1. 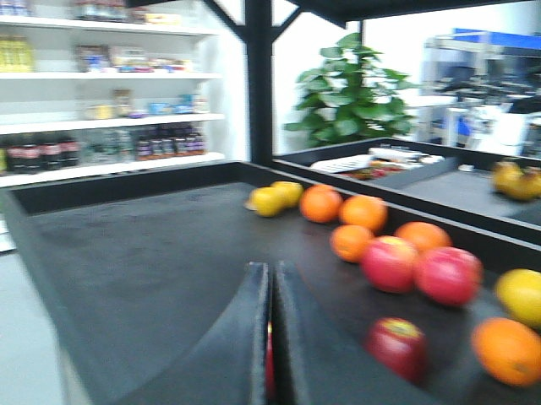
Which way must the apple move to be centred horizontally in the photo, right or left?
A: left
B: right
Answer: A
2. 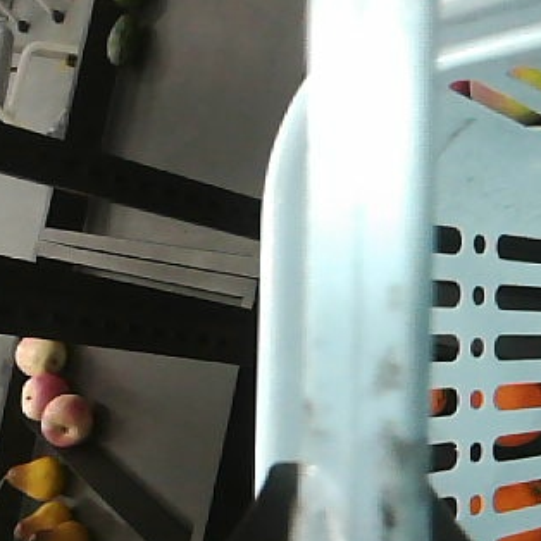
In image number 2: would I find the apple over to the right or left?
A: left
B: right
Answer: A
